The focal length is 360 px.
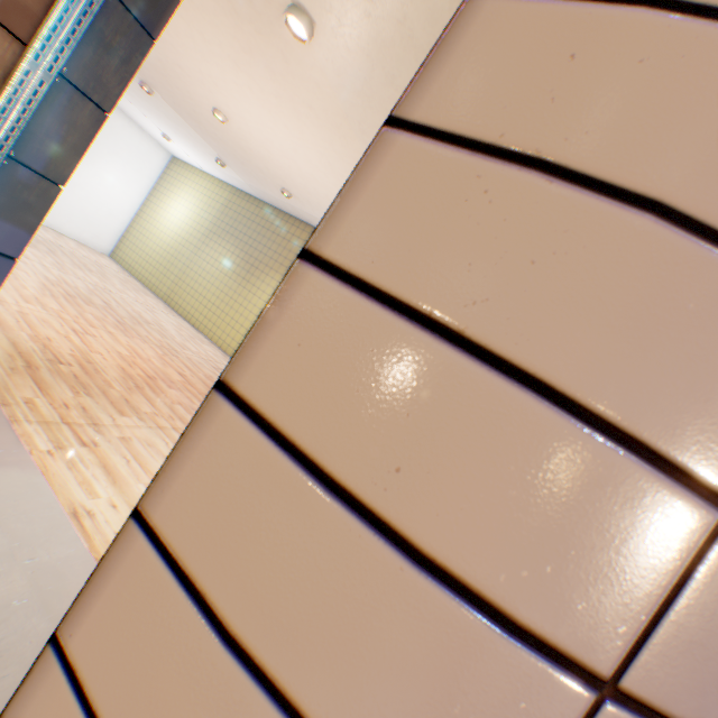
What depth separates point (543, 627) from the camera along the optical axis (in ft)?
1.50

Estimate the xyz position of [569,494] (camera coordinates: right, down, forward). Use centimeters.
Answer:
(27, 17, 46)

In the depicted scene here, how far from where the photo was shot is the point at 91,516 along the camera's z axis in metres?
2.73

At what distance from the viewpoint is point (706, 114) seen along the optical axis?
469mm

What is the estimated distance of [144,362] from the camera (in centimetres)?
607

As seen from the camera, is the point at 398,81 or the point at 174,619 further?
the point at 398,81

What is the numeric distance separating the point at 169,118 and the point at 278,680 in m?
11.5

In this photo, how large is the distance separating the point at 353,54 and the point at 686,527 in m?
4.14

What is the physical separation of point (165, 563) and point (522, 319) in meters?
0.69

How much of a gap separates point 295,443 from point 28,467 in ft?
11.1

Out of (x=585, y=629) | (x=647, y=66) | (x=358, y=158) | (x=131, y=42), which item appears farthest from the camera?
(x=358, y=158)

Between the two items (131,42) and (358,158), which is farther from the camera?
(358,158)

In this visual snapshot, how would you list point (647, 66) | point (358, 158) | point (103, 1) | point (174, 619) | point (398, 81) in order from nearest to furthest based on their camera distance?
point (647, 66) → point (174, 619) → point (103, 1) → point (398, 81) → point (358, 158)

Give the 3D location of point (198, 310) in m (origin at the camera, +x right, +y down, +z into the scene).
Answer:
(-4.99, -1.51, 11.13)

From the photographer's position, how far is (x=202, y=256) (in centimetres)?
1158

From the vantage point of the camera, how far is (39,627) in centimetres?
191

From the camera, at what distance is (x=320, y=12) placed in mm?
3074

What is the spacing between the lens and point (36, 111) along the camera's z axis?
2100mm

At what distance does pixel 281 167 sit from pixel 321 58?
3.99 metres

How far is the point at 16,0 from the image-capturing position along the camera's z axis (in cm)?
185

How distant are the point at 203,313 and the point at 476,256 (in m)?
11.7

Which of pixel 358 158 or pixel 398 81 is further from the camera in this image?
pixel 358 158

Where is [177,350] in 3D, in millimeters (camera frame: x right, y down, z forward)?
(-3953, -184, 7832)
